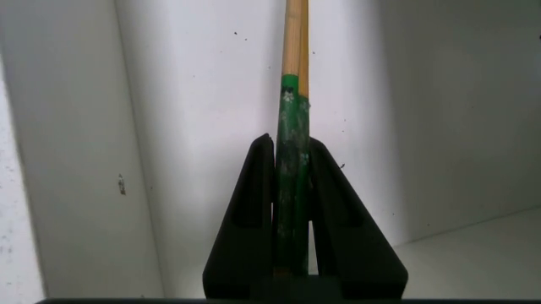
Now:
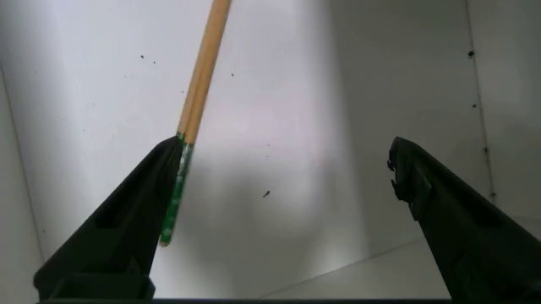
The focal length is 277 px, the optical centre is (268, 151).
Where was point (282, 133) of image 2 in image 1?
[357, 110]
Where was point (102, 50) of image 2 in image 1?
[200, 27]
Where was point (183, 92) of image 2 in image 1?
[269, 68]
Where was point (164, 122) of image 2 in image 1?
[251, 95]
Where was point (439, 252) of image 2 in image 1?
on the gripper
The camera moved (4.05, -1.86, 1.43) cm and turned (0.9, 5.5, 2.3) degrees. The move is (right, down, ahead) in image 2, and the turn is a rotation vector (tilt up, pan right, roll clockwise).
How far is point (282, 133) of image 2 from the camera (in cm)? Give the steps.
Same point in image 1: (357, 110)
Lens distortion: small
Without the rotation = (357, 110) rotated by (-0.9, -5.5, -2.3) degrees = (327, 113)
Disparity in x = 327 - 282 = 45 px
Pixels from centre = 327 - 268 = 59 px
Depth = (focal length * move right - pixels from centre * move ahead) / disparity = (277 * 4.05 - 59 * 1.43) / 45 = (1121.85 - 84.37) / 45 = 1037.48 / 45 = 23.1 cm
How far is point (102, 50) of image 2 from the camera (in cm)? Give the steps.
Same point in image 1: (200, 27)
Lens distortion: small
Without the rotation = (200, 27) rotated by (-0.9, -5.5, -2.3) degrees = (167, 32)
Disparity in x = 167 - 102 = 65 px
Pixels from centre = 167 - 268 = -101 px
Depth = (focal length * move right - pixels from centre * move ahead) / disparity = (277 * 4.05 - (-101) * 1.43) / 65 = (1121.85 - (-144.43)) / 65 = 1266.28 / 65 = 19.5 cm
